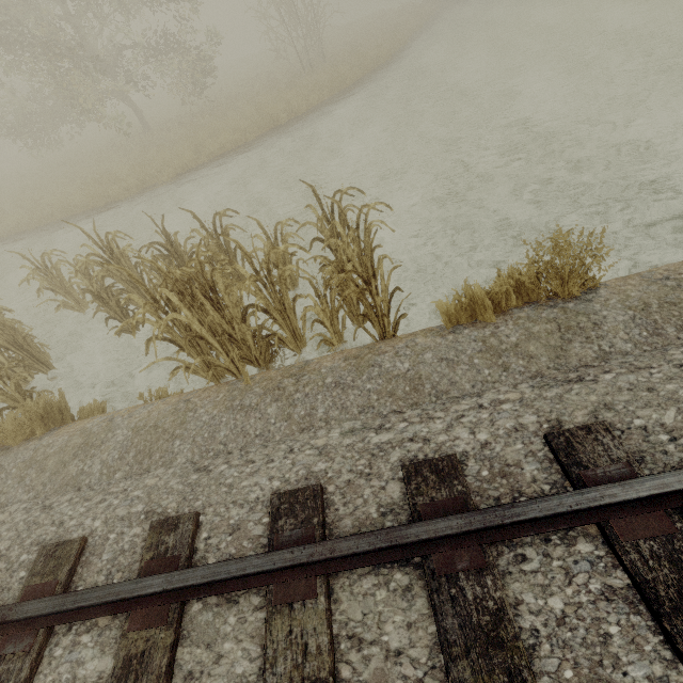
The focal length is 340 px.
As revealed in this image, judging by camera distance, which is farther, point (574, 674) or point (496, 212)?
point (496, 212)

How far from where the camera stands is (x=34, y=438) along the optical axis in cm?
422

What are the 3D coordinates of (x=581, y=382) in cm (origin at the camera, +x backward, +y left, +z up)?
(-260, -182, -31)

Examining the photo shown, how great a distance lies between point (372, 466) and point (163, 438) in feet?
7.37

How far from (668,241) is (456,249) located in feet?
8.80

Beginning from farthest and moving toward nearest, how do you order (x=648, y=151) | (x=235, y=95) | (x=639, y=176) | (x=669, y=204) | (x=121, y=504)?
1. (x=235, y=95)
2. (x=648, y=151)
3. (x=639, y=176)
4. (x=669, y=204)
5. (x=121, y=504)

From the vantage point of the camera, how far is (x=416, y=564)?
2.05 meters

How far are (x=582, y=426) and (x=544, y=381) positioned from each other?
53cm

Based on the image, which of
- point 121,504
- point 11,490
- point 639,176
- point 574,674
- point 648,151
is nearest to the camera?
point 574,674

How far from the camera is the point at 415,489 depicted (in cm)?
229

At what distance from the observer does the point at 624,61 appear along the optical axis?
30.7ft

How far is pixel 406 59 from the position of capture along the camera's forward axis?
1711 cm

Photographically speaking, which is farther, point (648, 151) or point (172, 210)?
point (172, 210)

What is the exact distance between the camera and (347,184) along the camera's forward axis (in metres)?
8.64

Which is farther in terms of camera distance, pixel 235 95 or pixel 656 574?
pixel 235 95

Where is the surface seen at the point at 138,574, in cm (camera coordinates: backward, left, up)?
(-240, 143, -164)

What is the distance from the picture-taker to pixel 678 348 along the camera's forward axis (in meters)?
2.63

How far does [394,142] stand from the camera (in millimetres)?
9734

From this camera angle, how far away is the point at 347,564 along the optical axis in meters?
2.08

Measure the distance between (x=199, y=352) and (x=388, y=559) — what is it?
3.32m

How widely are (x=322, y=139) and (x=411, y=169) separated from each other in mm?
5003

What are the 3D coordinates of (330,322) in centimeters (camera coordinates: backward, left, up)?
(-433, 14, 24)

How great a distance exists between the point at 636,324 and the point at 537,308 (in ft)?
2.52
